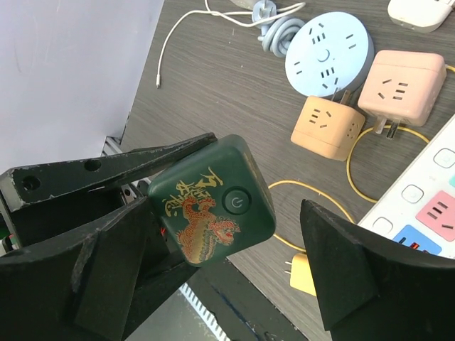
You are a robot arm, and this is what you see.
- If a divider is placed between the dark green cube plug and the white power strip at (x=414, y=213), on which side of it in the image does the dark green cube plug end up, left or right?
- Left
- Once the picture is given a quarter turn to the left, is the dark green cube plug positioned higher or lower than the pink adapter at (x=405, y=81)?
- Lower
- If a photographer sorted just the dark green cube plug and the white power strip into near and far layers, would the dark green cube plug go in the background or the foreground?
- The foreground
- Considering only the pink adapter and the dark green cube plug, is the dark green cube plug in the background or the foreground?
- The foreground
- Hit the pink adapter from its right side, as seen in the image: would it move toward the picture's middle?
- Yes
